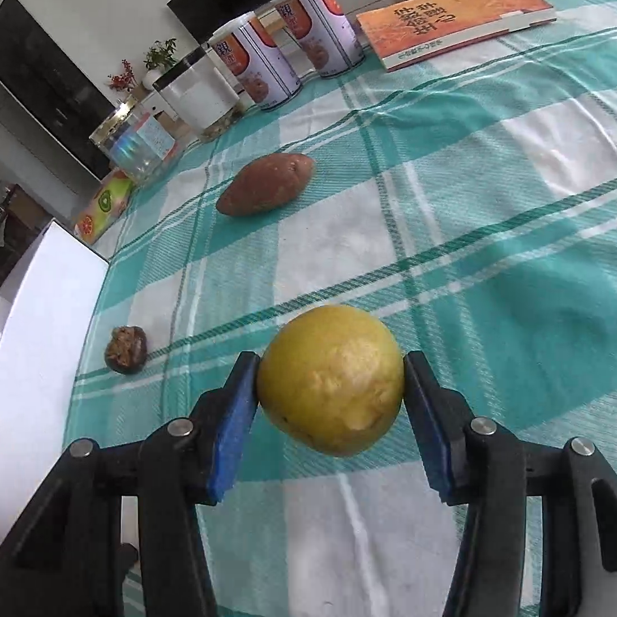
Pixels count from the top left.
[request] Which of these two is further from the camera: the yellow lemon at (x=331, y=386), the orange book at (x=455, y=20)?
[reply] the orange book
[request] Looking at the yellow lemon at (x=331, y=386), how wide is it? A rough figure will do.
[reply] approximately 2 in
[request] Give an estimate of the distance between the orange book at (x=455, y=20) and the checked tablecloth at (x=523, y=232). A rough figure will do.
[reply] approximately 10 in
